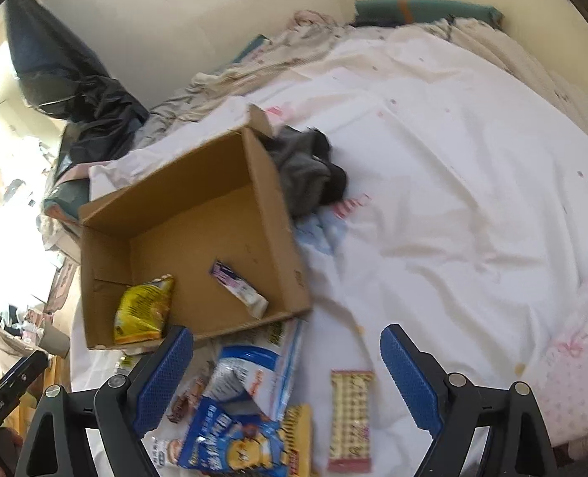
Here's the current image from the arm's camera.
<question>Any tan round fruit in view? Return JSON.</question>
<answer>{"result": false}</answer>
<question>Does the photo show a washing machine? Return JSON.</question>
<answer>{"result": false}</answer>
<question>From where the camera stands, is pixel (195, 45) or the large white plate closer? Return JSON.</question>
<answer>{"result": null}</answer>
<question>Tell me the distance from the viewpoint to pixel (433, 166). In millimeters, please. Return JSON.</question>
<answer>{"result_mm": 280}</answer>
<question>Find a pink-edged wafer bar. Give the pixel, then the depth in millimeters. Return JSON.</question>
<answer>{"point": [351, 418], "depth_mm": 172}</answer>
